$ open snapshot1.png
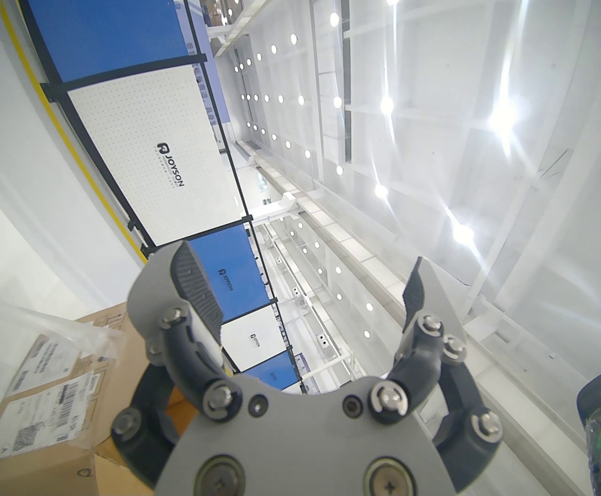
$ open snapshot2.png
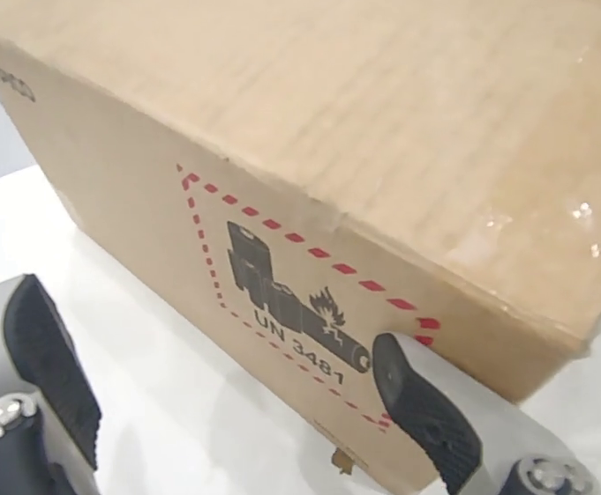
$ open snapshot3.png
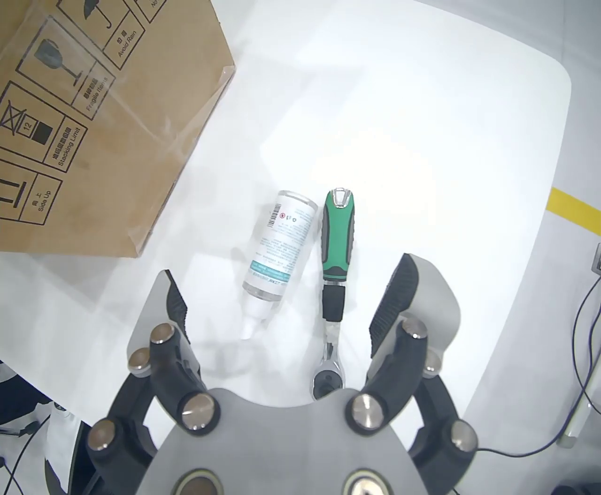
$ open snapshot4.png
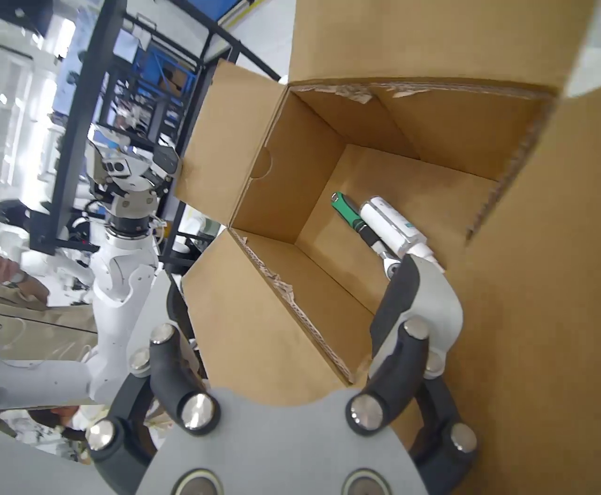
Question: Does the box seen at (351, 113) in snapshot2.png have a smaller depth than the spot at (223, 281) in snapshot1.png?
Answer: Yes.

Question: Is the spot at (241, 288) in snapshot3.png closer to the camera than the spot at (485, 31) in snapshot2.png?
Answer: No.

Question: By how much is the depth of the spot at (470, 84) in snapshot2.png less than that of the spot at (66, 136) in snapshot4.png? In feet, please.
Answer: 1.5

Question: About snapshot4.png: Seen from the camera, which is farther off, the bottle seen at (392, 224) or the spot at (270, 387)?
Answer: bottle seen at (392, 224)

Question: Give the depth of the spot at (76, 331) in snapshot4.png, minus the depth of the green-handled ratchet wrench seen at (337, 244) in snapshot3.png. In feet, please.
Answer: 1.6

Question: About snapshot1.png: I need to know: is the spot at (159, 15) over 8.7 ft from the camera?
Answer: No.

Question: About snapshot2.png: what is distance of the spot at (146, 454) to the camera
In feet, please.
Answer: 0.7

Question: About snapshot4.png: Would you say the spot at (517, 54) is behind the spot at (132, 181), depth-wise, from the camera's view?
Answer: No.

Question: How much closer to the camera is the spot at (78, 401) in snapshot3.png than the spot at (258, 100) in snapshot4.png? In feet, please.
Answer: 0.3

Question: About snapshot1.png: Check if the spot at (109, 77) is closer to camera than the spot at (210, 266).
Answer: Yes.

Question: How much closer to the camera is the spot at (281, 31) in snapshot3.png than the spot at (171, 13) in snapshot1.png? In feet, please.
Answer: 4.1

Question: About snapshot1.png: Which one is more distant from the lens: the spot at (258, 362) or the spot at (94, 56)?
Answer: spot at (258, 362)

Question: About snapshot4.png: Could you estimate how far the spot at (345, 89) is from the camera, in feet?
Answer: 0.8

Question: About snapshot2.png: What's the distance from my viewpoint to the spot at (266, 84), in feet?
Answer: 0.4

